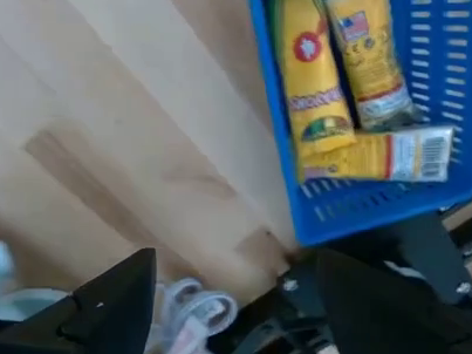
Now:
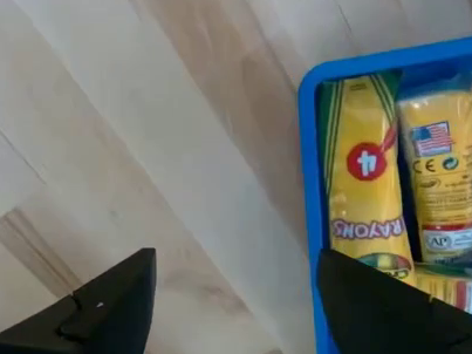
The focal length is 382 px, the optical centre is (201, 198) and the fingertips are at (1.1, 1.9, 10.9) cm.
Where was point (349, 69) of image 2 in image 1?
out of view
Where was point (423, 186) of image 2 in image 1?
[353, 65]
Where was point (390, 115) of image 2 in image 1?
[320, 10]
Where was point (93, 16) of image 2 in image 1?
out of view
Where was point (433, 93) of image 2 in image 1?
out of view
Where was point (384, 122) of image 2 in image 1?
[316, 15]
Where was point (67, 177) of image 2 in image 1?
[81, 96]
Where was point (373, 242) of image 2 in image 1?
[319, 108]
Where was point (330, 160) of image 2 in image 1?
[280, 48]
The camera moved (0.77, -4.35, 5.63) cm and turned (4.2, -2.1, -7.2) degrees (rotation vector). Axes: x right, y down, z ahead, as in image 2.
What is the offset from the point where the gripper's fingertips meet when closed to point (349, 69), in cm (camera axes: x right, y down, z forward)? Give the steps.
Same point in image 1: out of view, so can't triangulate
Estimated depth ≈ 11.0 cm
Right of the camera = (x − centre x) × depth ÷ focal length = (349 − 201) × 11.0 ÷ 382 = 4.3 cm
Down from the camera = (y − centre y) × depth ÷ focal length = (69 − 198) × 11.0 ÷ 382 = -3.7 cm
Offset = (right, down, depth) − fingertips = (4.3, -3.7, 11.0) − (1.1, 1.9, 10.9) = (3.2, -5.6, 0.1) cm
Between the fingers? no
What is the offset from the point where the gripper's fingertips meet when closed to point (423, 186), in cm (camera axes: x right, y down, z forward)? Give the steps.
Same point in image 1: (353, 65)
Lens distortion: small
With the camera's turn undone = (353, 65) rotated by (-4.2, 2.1, 7.2) degrees = (380, 114)
Parallax in y = 114 − 186 = -72 px
Pixels from centre = 114 − 198 = -84 px
Depth = (focal length × move down − pixels from centre × move ahead) ÷ parallax = (382 × (-4.35) − (-84) × 5.63) ÷ (-72) = (-1661.7 − (-472.92)) ÷ (-72) = -1188.78 ÷ (-72) = 16.5 cm
Right of the camera = (x − centre x) × depth ÷ focal length = (423 − 201) × 16.5 ÷ 382 = 9.6 cm
Down from the camera = (y − centre y) × depth ÷ focal length = (186 − 198) × 16.5 ÷ 382 = -0.5 cm
Offset = (right, down, depth) − fingertips = (9.6, -0.5, 16.5) − (1.1, 1.9, 10.9) = (8.5, -2.4, 5.6) cm
Between the fingers? no
